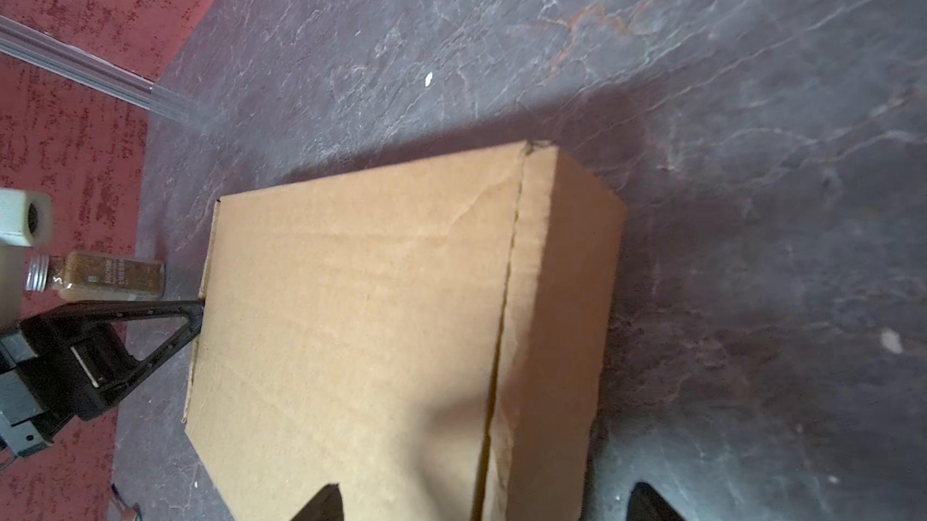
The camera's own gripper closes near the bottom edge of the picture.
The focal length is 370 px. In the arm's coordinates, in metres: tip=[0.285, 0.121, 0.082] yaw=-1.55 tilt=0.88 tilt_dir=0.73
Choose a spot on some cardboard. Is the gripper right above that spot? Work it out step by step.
Cardboard: at (396, 366)
Spot straight below the gripper: (485, 501)
Offset right in the image ≈ -0.034 m
Offset up in the image ≈ 0.034 m
Image right, in the arm's axes = (cos(yaw), sin(yaw)) = (cos(-1.55), sin(-1.55)) = (0.021, -1.000)
Image up, in the arm's axes = (-sin(yaw), cos(yaw)) = (1.000, 0.021)
Move = offset right × image right + offset up × image up = -0.034 × (0.021, -1.000) + 0.034 × (1.000, 0.021) = (0.033, 0.035) m
Target = tip + move = (0.285, 0.121) + (0.033, 0.035) = (0.318, 0.156) m
Length of the move = √(0.033² + 0.035²) = 0.048 m
Lined up (within 0.02 m)? 0.048 ≥ 0.02, so no
